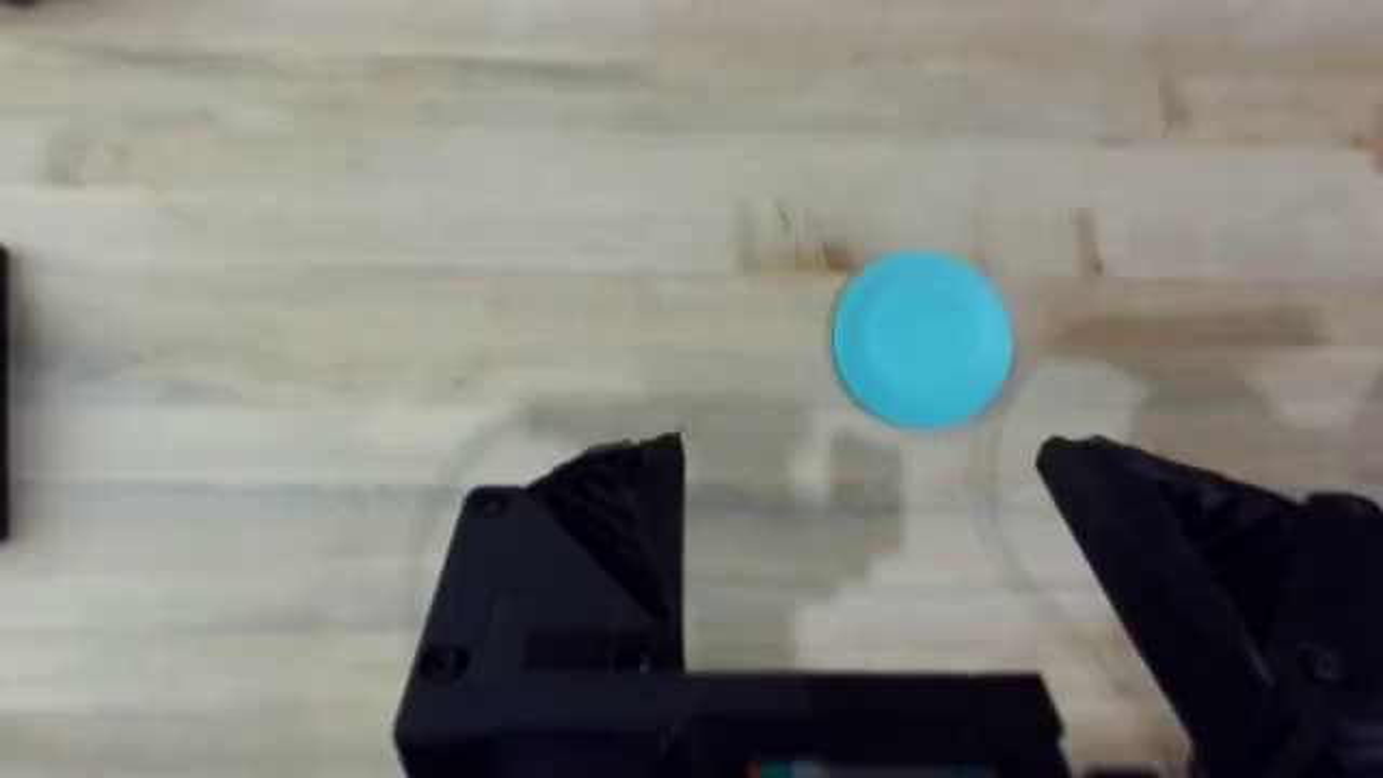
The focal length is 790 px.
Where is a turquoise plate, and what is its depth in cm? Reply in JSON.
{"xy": [921, 342], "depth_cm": 50.1}
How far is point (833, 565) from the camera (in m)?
0.495
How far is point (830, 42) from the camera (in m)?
0.516
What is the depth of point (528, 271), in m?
0.496
